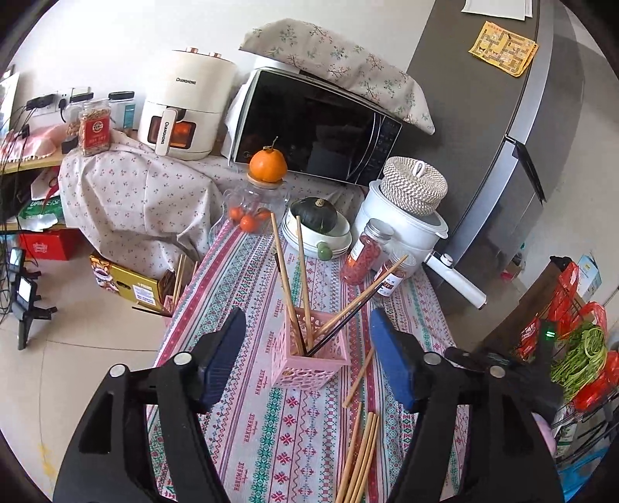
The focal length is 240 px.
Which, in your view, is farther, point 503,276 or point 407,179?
point 503,276

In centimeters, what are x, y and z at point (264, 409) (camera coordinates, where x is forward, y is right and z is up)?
(26.3, -6.0, -20.7)

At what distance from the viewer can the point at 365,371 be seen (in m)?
0.362

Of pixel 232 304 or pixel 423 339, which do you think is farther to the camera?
pixel 423 339

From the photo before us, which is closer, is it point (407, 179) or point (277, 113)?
point (407, 179)

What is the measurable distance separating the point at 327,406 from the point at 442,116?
0.919 metres

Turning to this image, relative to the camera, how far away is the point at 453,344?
18.56 inches

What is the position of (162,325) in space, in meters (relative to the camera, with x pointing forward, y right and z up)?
(0.588, -0.437, -0.217)

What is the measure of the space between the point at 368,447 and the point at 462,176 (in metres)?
0.760

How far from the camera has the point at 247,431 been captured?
22.9 centimetres

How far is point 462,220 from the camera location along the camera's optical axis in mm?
635

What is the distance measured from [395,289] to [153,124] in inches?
30.20

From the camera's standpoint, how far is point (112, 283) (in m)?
0.550

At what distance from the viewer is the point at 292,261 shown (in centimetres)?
52.8

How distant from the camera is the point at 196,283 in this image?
38.5 cm

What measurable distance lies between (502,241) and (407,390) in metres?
1.032

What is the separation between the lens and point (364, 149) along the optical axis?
0.648m

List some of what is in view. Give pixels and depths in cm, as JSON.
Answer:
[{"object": "pink holder", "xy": [309, 362], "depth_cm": 24.9}, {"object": "microwave", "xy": [313, 128], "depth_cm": 56.0}, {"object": "dark green squash", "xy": [315, 216], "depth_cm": 52.8}, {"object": "patterned tablecloth", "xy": [251, 425], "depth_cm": 23.8}, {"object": "white pot", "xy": [401, 228], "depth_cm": 50.6}]
